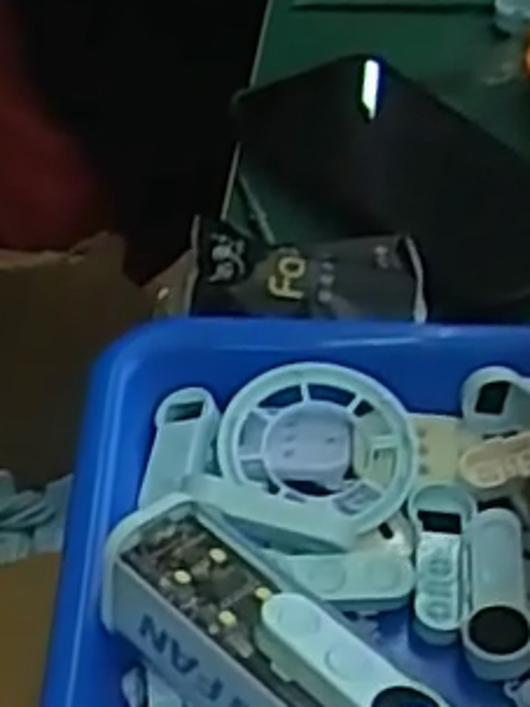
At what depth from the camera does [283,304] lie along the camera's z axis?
40.4 centimetres

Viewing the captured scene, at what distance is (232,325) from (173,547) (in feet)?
0.347

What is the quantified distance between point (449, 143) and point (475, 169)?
13 millimetres

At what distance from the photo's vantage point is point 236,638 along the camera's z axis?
0.287 meters

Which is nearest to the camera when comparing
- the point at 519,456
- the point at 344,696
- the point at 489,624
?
the point at 344,696

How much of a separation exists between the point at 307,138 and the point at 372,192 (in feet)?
0.103

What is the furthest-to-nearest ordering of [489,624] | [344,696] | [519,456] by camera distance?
[519,456] > [489,624] > [344,696]

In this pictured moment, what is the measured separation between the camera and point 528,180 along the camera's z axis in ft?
1.600

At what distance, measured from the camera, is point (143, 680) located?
32.5 cm

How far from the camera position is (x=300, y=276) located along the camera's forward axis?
1.328ft

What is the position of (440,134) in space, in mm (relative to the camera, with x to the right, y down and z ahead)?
(63, -79, 496)

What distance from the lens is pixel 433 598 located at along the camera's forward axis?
13.80 inches

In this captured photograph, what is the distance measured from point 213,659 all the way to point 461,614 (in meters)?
0.084

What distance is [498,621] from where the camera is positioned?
1.103ft

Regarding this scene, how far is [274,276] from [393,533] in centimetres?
8.9

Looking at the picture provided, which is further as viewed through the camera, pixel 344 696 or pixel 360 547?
pixel 360 547

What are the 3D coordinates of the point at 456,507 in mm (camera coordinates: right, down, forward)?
(54, 44, 372)

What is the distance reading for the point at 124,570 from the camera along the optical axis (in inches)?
11.96

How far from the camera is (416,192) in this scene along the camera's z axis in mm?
499

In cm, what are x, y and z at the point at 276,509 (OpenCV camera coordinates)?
(0.3, 4.2, 34.8)

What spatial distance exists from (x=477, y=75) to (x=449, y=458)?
0.185 m

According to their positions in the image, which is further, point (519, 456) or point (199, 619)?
point (519, 456)

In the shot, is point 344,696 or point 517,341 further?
point 517,341
